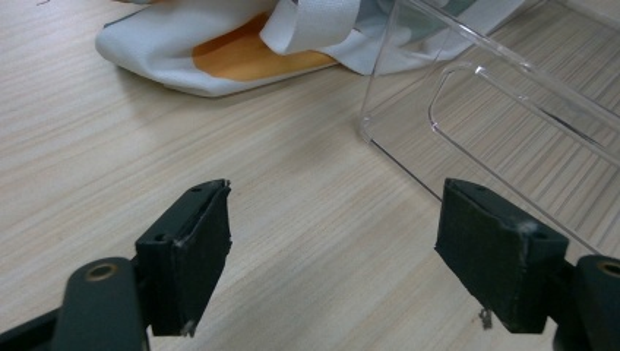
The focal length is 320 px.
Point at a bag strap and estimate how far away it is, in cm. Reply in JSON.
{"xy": [310, 24], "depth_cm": 14.2}
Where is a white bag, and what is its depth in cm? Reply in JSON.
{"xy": [215, 47], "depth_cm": 18.0}
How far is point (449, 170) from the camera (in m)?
0.165
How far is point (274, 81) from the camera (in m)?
0.187
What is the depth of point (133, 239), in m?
0.132
